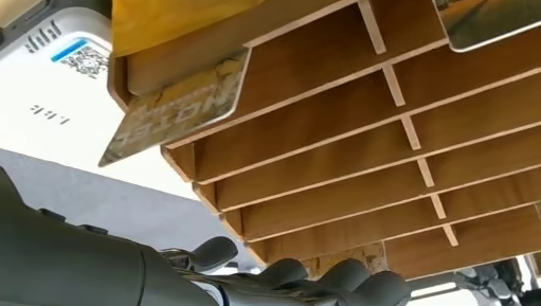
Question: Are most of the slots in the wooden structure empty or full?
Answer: Mostly empty

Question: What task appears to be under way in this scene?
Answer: The robot appears to be handling or sorting cards kept in a slotted wooden rack.

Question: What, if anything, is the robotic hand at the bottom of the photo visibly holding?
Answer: The robotic hand does not appear to be holding anything.

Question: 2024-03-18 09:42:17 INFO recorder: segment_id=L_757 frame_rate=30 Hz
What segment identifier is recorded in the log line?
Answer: L_757

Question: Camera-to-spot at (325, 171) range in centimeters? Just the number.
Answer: 20.7

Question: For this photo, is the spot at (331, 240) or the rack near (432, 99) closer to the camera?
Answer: rack near (432, 99)

